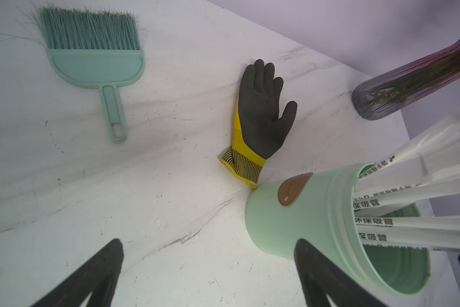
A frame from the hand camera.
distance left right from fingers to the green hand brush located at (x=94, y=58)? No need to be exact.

left by 16 cm

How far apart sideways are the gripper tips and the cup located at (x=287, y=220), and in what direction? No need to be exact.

right by 9 cm

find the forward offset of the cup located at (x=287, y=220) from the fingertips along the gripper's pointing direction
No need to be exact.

roughly 9 cm

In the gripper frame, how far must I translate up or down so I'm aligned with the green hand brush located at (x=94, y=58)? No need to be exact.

up by 9 cm

